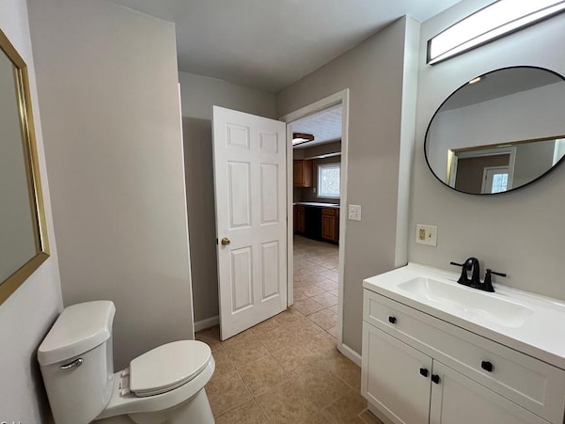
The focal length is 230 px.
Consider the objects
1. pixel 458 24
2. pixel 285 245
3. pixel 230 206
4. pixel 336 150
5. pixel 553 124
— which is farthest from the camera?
pixel 336 150

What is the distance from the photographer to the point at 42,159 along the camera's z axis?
112 cm

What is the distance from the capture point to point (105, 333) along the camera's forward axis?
993mm

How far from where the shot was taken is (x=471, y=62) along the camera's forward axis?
126cm

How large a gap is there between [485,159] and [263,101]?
1.96 metres

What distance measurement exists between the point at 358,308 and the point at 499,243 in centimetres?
97

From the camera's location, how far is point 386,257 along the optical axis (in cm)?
156

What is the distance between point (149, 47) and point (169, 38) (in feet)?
0.46

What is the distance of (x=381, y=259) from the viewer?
1595mm

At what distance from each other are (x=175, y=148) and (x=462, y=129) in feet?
5.53

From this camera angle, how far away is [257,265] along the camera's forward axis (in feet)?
7.39

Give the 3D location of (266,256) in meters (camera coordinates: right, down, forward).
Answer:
(-0.16, 0.44, 2.32)

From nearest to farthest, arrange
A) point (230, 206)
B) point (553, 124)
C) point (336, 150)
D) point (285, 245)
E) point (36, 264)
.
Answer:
point (36, 264) → point (553, 124) → point (230, 206) → point (285, 245) → point (336, 150)

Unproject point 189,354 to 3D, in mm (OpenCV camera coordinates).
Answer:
(-498, 764, 1232)

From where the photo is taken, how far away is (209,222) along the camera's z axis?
222cm

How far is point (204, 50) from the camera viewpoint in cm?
171

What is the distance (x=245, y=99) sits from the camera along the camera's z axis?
7.64 ft

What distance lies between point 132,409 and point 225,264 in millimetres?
1095

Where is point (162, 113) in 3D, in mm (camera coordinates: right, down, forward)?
(-731, -597, 1415)

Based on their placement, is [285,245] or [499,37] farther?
[285,245]

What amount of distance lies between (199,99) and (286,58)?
0.83m

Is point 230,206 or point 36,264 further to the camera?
point 230,206

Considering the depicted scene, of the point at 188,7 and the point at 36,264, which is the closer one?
the point at 36,264
